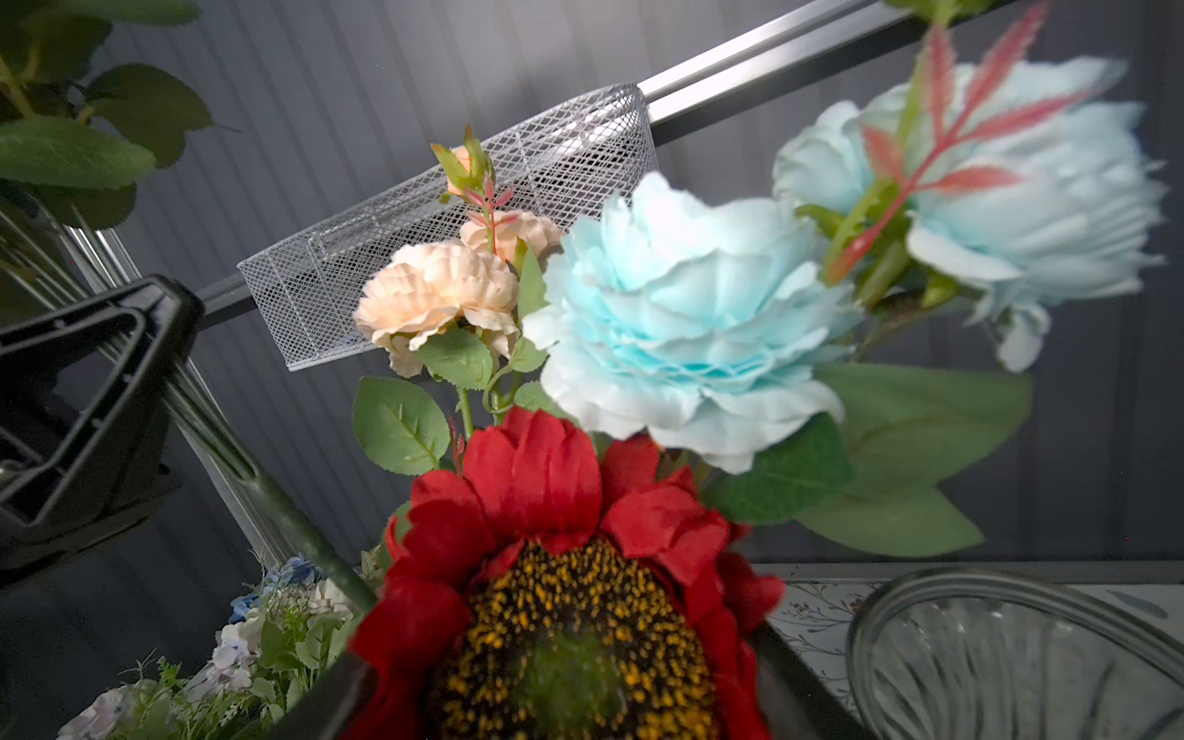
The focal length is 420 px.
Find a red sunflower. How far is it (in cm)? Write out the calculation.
Pixel: (565, 615)
Opposite edges: (388, 574), (753, 574)
Span in pixels = 753 - 388 = 365 px
Real span: about 7.5 cm
Depth = focal length * real span / span in pixels = 420 * 7.5 / 365 = 8.6 cm
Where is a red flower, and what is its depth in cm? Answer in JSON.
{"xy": [536, 491], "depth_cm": 9.1}
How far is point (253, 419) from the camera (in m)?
0.694
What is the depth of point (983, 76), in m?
0.082
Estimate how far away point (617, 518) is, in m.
0.090
